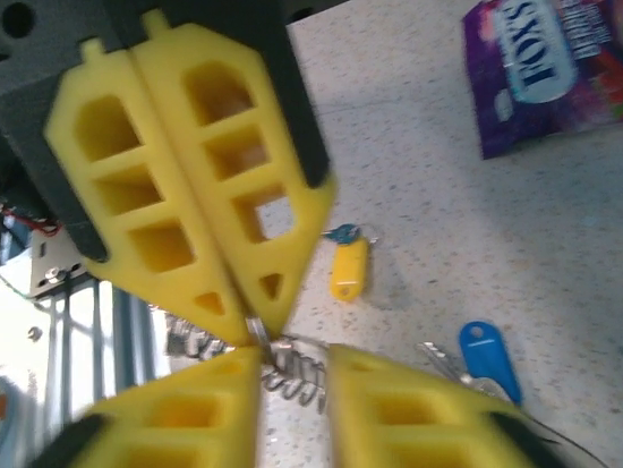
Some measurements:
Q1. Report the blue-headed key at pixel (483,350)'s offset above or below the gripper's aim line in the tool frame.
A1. Down 0.104 m

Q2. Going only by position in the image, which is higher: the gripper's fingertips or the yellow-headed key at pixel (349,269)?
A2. The yellow-headed key at pixel (349,269)

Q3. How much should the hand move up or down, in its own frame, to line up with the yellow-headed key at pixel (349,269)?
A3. Down 0.092 m

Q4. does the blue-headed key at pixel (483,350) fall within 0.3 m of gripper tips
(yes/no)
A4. Yes

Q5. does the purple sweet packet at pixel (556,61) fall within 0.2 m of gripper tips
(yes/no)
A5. No

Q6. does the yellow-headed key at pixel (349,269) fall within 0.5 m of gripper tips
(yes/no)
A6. Yes

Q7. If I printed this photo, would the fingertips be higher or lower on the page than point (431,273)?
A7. Lower

